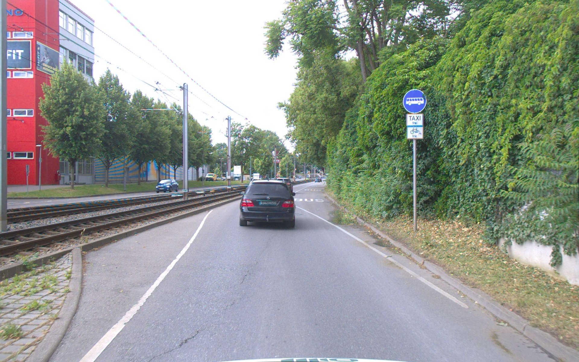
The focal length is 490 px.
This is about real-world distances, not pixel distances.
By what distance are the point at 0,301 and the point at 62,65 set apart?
48940 millimetres

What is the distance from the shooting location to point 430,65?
1393cm

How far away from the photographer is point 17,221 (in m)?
16.3

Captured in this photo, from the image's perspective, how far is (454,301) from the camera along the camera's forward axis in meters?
6.23

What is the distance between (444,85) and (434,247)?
11.5 feet

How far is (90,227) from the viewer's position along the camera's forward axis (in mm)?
14620

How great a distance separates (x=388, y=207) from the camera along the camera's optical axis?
1582 cm

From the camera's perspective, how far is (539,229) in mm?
7711

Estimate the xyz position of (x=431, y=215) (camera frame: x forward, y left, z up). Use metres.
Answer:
(13.75, -3.88, -1.00)

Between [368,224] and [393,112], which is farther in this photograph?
[368,224]

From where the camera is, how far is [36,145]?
54.7m

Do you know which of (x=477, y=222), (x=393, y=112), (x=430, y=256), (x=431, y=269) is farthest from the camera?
(x=393, y=112)

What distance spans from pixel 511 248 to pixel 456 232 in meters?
2.70

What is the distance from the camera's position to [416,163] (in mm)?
14159

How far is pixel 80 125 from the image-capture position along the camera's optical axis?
48.5 m

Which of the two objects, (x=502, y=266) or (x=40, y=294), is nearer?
(x=40, y=294)

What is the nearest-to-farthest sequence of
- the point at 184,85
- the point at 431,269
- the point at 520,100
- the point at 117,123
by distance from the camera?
the point at 520,100 < the point at 431,269 < the point at 184,85 < the point at 117,123

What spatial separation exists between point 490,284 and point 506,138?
7.97ft

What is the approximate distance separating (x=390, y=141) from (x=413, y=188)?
62.9 inches

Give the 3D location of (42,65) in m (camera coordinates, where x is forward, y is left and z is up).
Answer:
(55.40, 28.69, 12.25)

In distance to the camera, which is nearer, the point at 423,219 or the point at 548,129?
the point at 548,129

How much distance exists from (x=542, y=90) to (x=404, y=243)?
15.9 feet

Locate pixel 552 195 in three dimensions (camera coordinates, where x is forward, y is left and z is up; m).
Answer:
(7.29, -3.86, -0.25)
